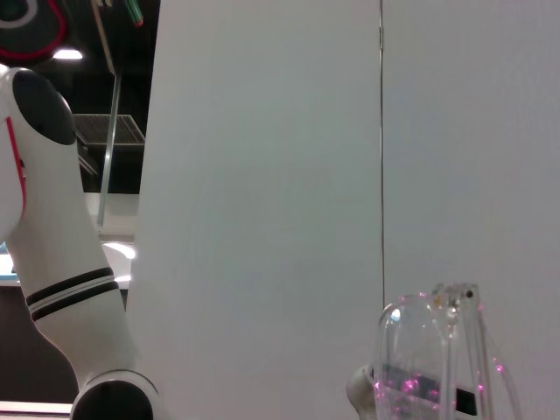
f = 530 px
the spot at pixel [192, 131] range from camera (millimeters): 857
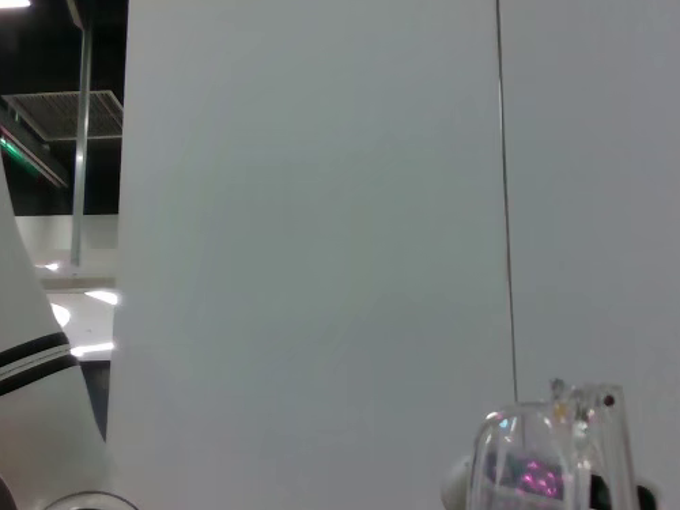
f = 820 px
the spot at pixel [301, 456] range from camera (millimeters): 716
